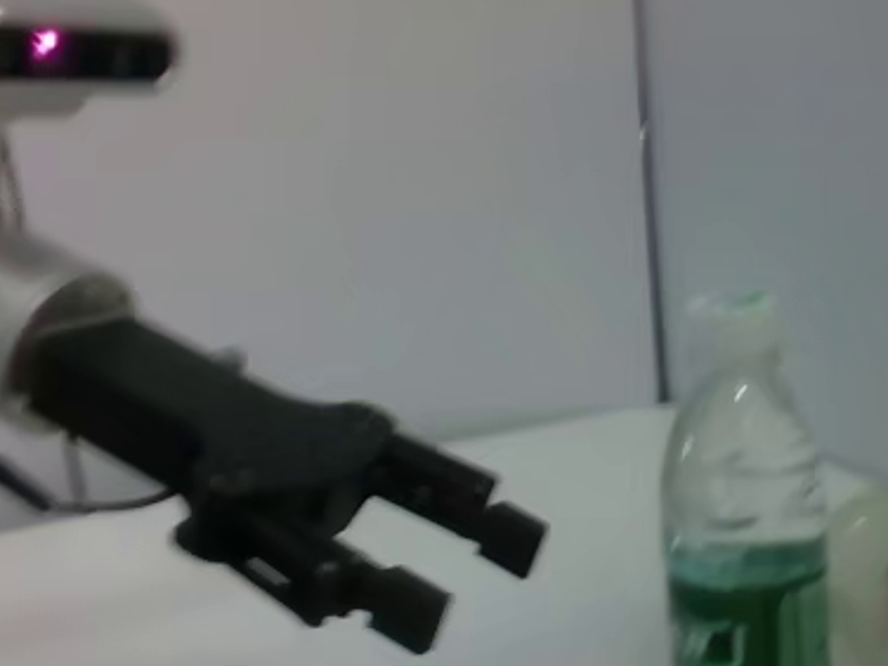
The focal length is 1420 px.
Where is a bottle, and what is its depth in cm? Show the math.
Position in the image: (745, 497)
Opposite edges: (664, 545), (824, 537)
Size in pixels = √((824 − 664)² + (545 − 537)²) = 160 px
Actual size ≈ 5.7 cm
Depth = focal length × actual size / size in pixels = 1420 × 5.7 / 160 = 50.6 cm
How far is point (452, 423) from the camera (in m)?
1.01
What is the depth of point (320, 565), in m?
0.44
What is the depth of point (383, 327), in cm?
96.3
